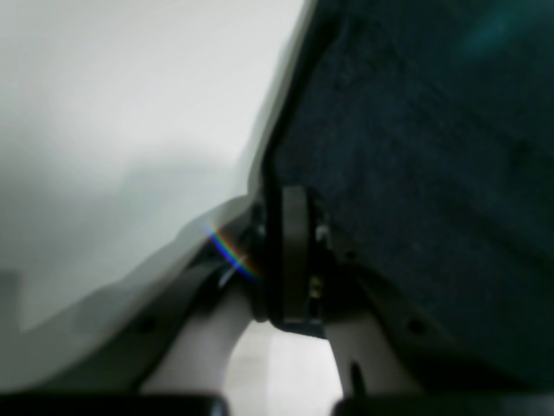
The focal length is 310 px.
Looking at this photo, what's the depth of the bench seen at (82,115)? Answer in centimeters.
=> 11.4 centimeters.
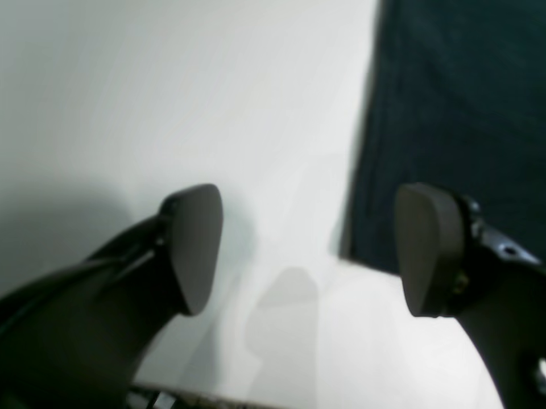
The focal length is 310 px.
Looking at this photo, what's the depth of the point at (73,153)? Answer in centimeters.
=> 18.1 centimeters.
